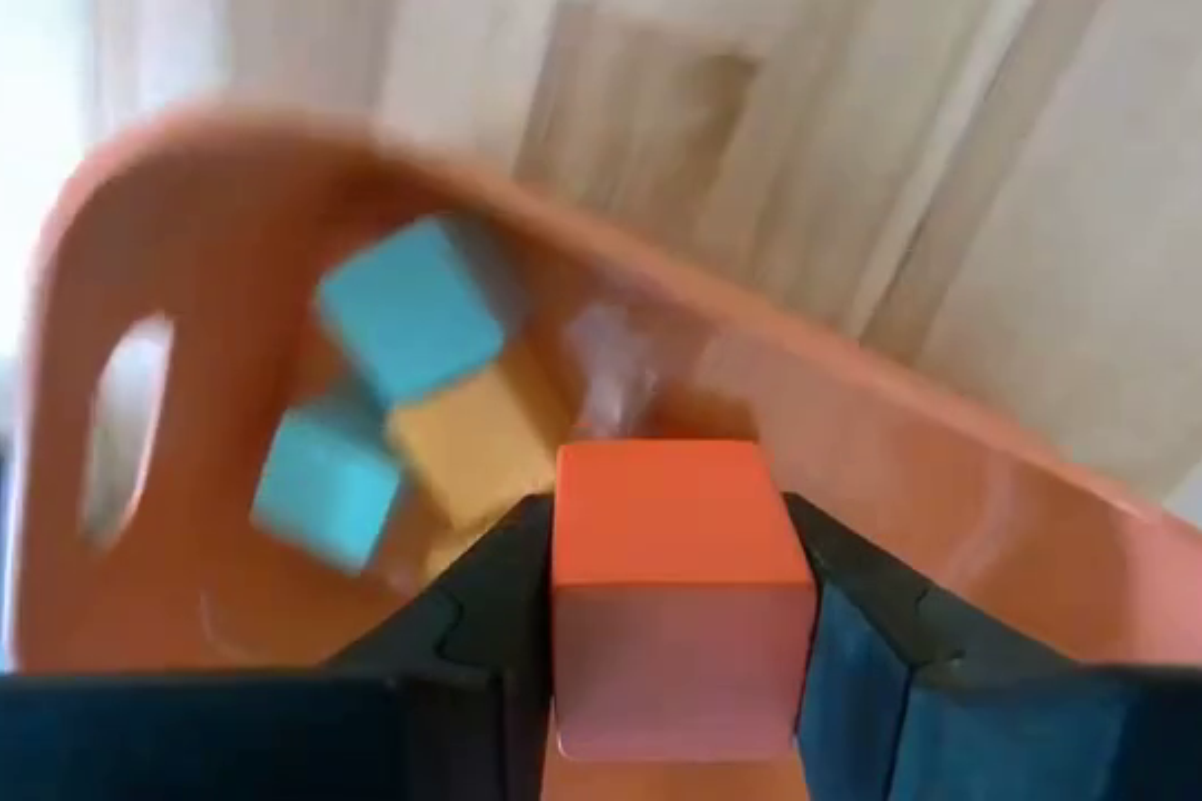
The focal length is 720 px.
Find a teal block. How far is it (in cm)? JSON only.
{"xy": [328, 490], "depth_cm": 17.4}
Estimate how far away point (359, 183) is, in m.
0.16
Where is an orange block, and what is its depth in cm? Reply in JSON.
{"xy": [684, 586], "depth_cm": 7.7}
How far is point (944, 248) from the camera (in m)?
0.16
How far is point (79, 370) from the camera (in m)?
0.12
